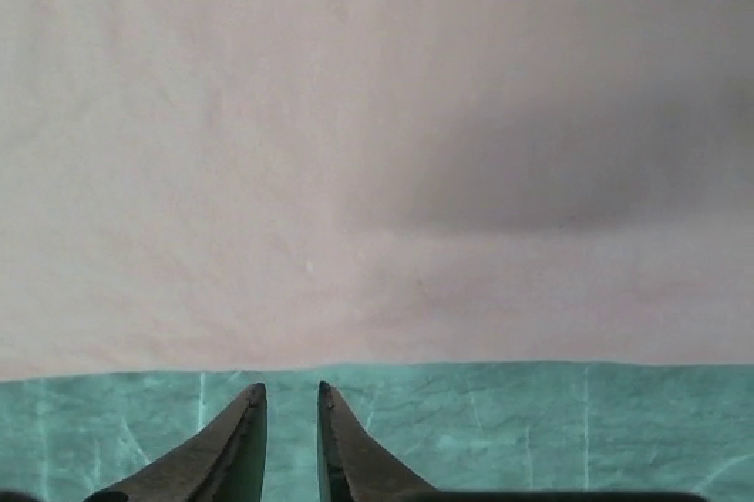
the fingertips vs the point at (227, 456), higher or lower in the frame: higher
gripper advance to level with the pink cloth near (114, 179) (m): 0.090
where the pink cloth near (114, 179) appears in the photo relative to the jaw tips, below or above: above
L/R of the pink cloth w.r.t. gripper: left
